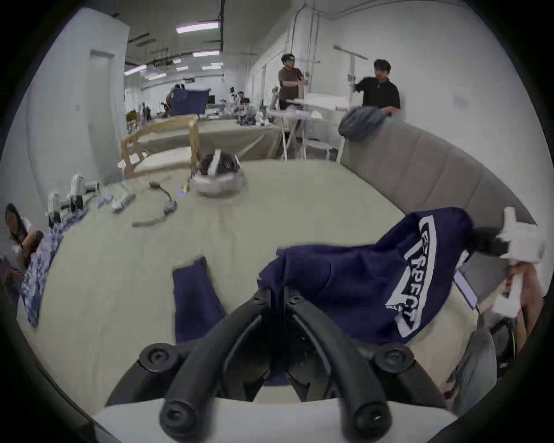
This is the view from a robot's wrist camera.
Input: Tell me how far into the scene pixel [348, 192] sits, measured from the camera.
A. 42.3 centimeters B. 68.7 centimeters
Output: B.
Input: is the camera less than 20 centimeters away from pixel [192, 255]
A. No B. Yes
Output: A.
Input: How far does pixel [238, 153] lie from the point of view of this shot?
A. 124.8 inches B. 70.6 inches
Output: B.
